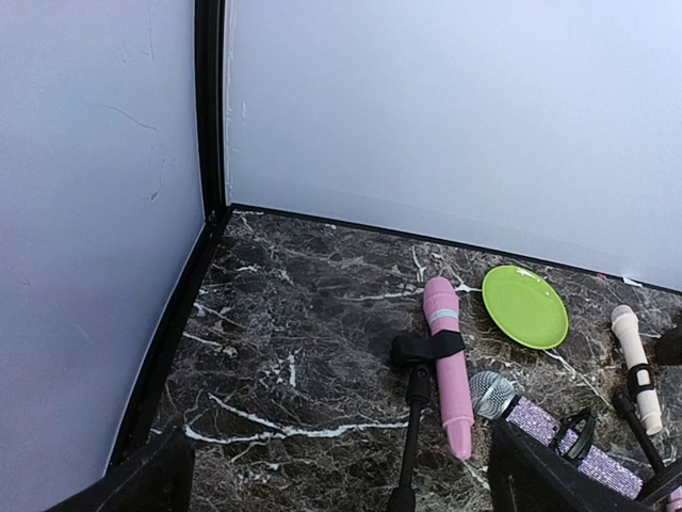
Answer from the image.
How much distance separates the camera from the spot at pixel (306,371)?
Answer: ~15.0 inches
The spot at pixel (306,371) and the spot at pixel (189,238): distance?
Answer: ~10.8 inches
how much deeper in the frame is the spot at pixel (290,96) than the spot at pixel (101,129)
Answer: ~8.1 inches
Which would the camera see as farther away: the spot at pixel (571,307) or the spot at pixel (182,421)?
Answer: the spot at pixel (571,307)
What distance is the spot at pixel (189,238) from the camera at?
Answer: ~20.3 inches
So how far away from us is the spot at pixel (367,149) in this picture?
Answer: ~19.7 inches
